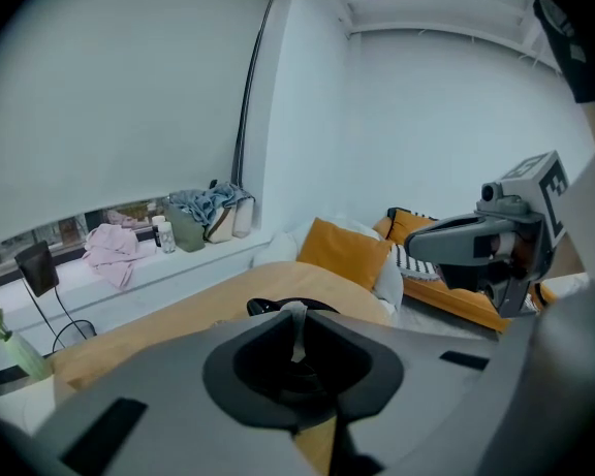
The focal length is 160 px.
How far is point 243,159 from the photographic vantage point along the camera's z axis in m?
0.895

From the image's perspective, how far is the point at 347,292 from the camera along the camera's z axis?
45.1 cm

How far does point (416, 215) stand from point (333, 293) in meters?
1.154

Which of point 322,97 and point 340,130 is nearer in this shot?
point 322,97

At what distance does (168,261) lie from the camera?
0.553 meters

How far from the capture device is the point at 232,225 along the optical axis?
792 millimetres

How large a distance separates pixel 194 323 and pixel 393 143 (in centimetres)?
168.9

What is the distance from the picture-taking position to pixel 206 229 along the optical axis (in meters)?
0.685

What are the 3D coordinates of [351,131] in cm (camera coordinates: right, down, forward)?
(51.6, -101.5, 126.8)

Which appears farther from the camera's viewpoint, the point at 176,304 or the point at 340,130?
the point at 340,130

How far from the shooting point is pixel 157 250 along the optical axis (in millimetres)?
563

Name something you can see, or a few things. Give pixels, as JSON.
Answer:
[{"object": "tea bag", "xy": [296, 334]}]

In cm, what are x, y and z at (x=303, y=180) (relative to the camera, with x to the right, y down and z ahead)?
(4.2, -42.5, 109.8)

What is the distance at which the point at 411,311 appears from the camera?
884 mm

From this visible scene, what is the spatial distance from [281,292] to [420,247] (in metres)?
0.369

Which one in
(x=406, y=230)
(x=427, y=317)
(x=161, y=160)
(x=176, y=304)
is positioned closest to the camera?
(x=176, y=304)

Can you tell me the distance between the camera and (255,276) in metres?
0.470

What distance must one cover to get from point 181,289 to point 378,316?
2.717 ft
